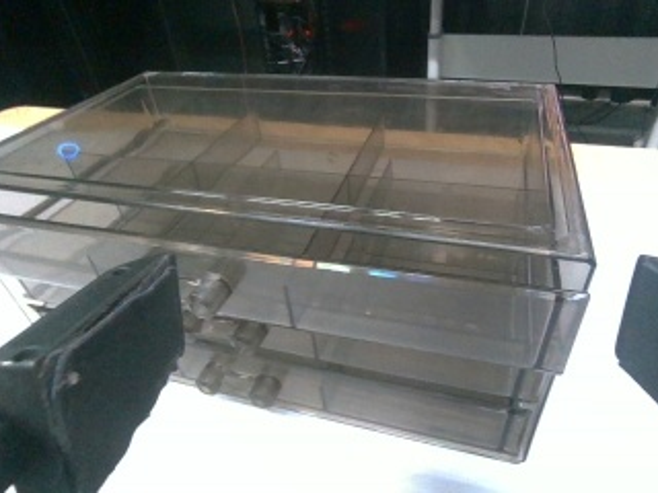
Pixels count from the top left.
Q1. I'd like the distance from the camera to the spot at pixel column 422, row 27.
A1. 165.3 cm

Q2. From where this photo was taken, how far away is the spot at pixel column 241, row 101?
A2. 23.9 cm

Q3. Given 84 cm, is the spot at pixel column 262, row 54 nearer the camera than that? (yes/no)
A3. no

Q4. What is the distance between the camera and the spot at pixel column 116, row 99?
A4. 24.5 cm

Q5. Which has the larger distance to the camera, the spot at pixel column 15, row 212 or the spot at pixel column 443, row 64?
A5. the spot at pixel column 443, row 64

